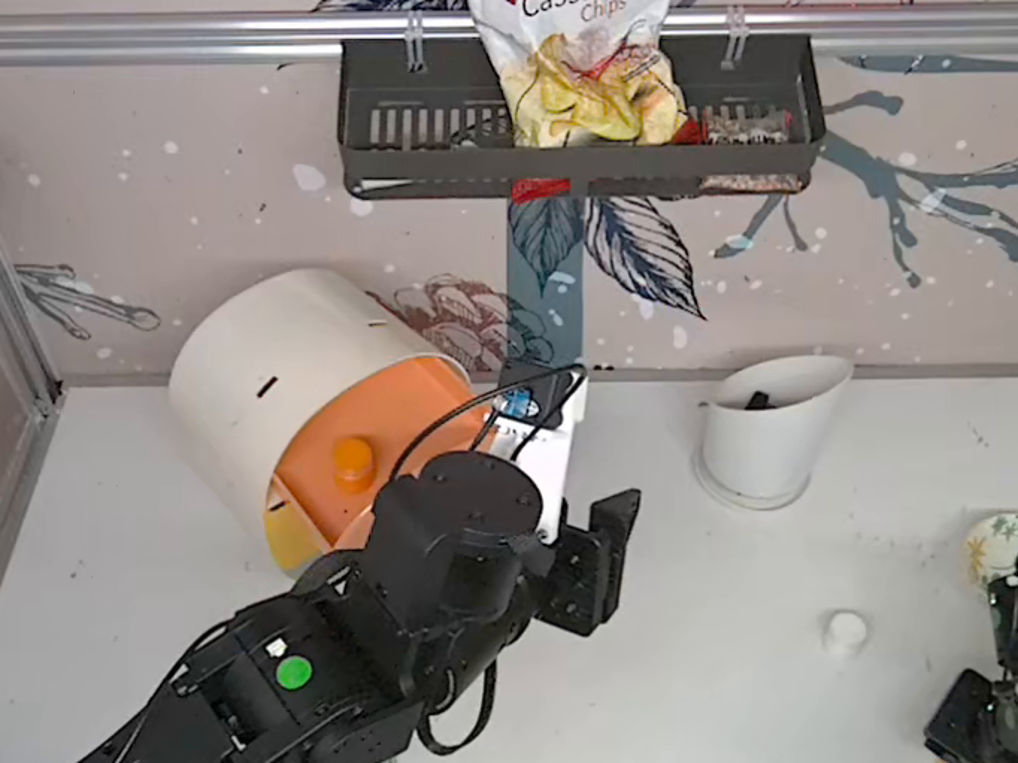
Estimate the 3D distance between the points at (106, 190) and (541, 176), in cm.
47.4
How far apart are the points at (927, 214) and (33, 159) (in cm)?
91.5
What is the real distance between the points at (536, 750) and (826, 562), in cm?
35.6
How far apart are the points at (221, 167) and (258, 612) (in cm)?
71.3
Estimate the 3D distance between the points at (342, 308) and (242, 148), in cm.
21.2
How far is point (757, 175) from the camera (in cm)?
90.7
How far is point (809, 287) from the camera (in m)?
1.207
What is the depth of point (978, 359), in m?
1.262
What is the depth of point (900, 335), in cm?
124.4
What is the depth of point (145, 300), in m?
1.191
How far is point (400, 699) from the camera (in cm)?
48.5
